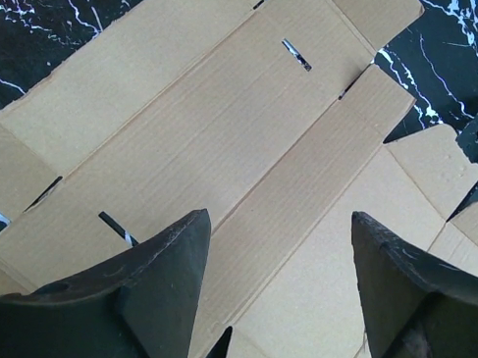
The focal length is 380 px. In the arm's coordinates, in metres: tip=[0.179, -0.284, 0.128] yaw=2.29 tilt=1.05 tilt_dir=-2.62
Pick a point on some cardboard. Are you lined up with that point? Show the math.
Cardboard: pixel (188, 109)
Spot straight below the gripper: (222, 223)
Gap right in the picture ≈ -0.026 m
Gap up in the picture ≈ 0.076 m
Picture right, in the arm's axes = (cos(yaw), sin(yaw)) = (cos(2.29), sin(2.29)) = (-0.659, 0.752)
Picture up, in the arm's axes = (-sin(yaw), cos(yaw)) = (-0.752, -0.659)
Move = gap right × picture right + gap up × picture up = -0.026 × (-0.659, 0.752) + 0.076 × (-0.752, -0.659) = (-0.040, -0.070) m
Target = tip + move = (0.179, -0.284) + (-0.040, -0.070) = (0.139, -0.354) m
Distance to move = √((-0.040)² + (-0.070)²) = 0.081 m
Lined up (within 0.02 m)? 0.081 ≥ 0.02, so no
